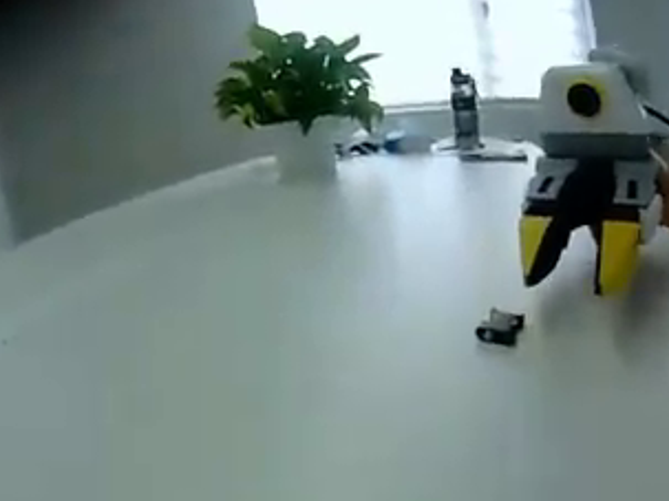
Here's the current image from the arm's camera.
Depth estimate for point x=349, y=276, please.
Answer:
Approx. 34.8 centimeters.
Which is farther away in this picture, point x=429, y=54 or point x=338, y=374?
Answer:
Point x=429, y=54.
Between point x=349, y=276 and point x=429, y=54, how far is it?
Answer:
Approx. 229.2 centimeters.
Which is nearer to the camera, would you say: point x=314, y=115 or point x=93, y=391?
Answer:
Point x=93, y=391.
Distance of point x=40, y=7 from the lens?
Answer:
Approx. 263.5 centimeters.
